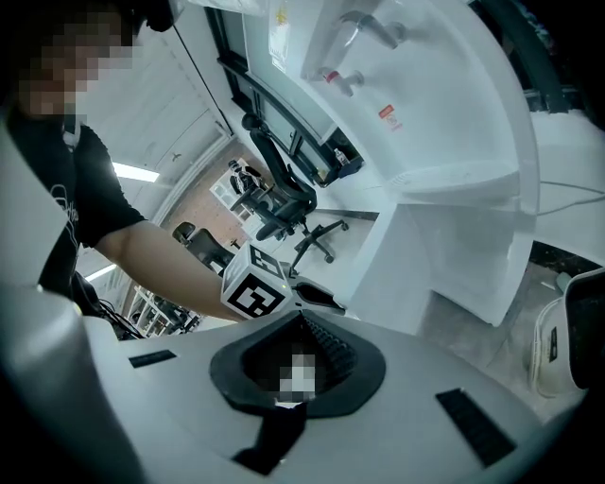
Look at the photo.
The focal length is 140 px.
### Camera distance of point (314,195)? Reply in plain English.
The camera is separated from point (314,195) by 1059 millimeters.

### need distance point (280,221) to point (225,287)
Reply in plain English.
Between point (280,221) and point (225,287), the distance is 877 millimeters.

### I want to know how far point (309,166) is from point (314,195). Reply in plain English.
The Euclidean distance from point (309,166) to point (314,195) measures 1362 millimeters.

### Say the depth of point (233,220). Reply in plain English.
Point (233,220) has a depth from the camera of 3077 millimeters.

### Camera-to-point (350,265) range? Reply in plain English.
The scene depth at point (350,265) is 884 millimeters.

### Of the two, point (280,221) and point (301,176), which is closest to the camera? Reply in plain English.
Checking point (280,221) against point (301,176), the one with less depth is point (280,221).

